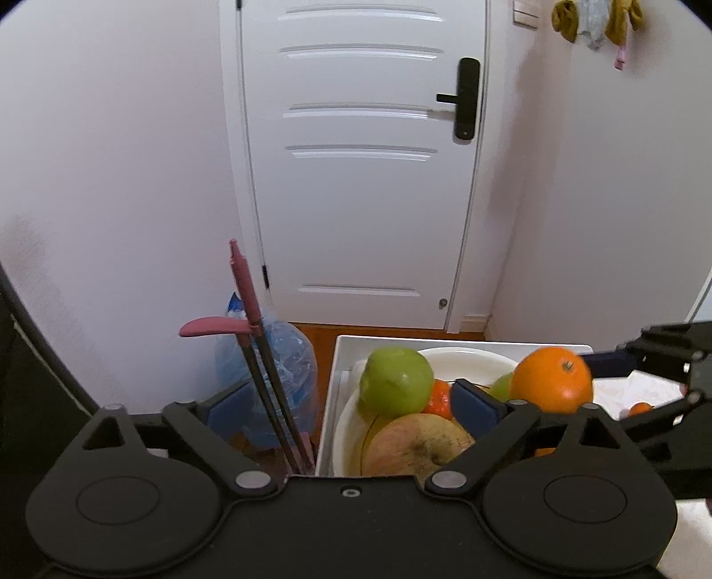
What's the z-distance of pixel (78, 342) from the camera? Give it in cm. Round it. Leave out the unit.
Answer:
43
Let me know the depth of pixel (611, 212). Give it in cm. Round it. Leave out the unit.
Answer:
54
How much more remote from the camera is pixel (360, 121) than pixel (389, 474)? Give it in cm. Round it. Leave out the unit.
Answer:
76
In this photo, does pixel (620, 254) lie less than 30 cm from the point the shot was taken from?
Answer:
No
What is the depth value of pixel (180, 129)? Give it in cm. Round it. Leave out the unit.
Answer:
68
